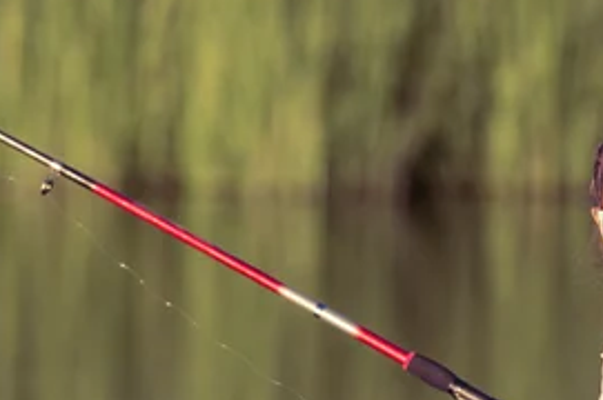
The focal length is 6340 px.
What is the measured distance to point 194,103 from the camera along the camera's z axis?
112 ft

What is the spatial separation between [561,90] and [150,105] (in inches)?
89.4

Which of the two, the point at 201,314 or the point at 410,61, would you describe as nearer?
the point at 201,314

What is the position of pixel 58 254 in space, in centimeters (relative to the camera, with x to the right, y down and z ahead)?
(-124, 28, 3251)

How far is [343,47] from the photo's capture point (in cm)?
3482

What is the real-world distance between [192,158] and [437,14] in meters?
1.90

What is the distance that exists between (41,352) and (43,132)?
797cm

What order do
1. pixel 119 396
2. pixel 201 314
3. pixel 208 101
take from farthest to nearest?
pixel 208 101 > pixel 201 314 > pixel 119 396

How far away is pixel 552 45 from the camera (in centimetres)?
3471

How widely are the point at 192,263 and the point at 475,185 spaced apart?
273 cm

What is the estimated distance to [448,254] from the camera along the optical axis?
31.8 meters

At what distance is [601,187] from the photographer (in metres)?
10.9

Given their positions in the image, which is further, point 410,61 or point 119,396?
point 410,61

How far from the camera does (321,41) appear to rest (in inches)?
1361

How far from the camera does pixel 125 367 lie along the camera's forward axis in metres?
25.3

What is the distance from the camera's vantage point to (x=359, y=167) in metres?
34.9

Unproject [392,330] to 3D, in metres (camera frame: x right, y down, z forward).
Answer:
(0.38, 0.55, 26.75)

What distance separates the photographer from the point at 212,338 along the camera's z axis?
26955mm

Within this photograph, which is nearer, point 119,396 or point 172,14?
point 119,396

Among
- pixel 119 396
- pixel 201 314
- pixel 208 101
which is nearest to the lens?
pixel 119 396

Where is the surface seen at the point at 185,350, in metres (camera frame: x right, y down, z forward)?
(-0.49, 0.63, 26.63)

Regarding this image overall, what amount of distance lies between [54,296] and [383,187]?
18.6 feet

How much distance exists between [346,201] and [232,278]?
329cm
